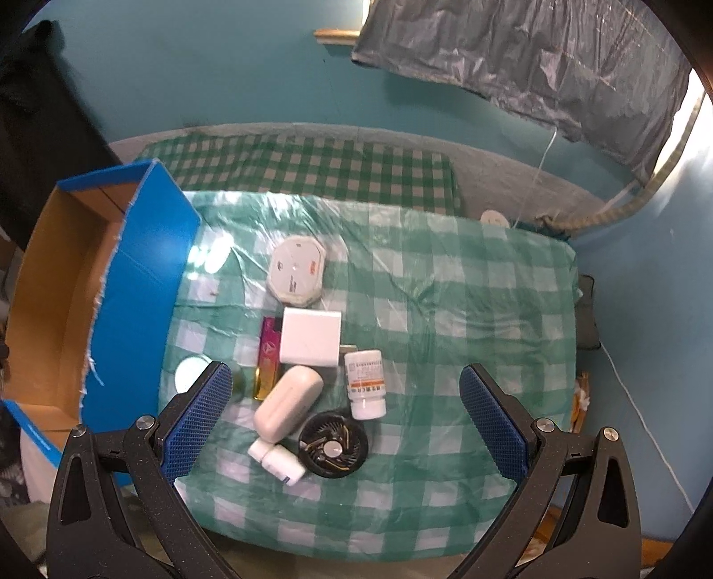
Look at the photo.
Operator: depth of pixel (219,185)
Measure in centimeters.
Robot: 72.3
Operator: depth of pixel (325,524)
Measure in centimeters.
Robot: 19.1
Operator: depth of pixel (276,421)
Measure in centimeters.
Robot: 19.5
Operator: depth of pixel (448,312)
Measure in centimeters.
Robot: 26.2
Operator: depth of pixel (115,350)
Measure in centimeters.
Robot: 16.2
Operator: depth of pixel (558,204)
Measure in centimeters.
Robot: 81.1
